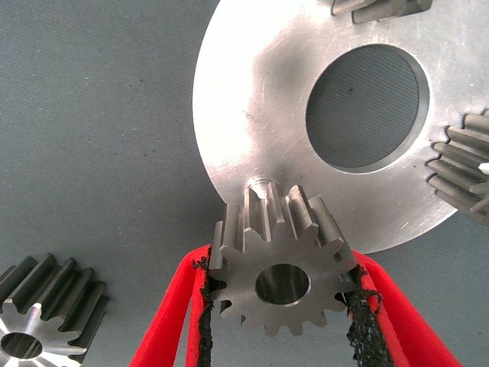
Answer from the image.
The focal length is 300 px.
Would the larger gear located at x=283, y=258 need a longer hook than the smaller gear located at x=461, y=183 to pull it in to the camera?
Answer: No
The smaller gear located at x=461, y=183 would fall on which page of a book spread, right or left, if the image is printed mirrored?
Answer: Left
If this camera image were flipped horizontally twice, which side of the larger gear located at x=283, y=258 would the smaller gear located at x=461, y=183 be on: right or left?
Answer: Right
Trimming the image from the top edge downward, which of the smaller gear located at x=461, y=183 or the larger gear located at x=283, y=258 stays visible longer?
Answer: The larger gear
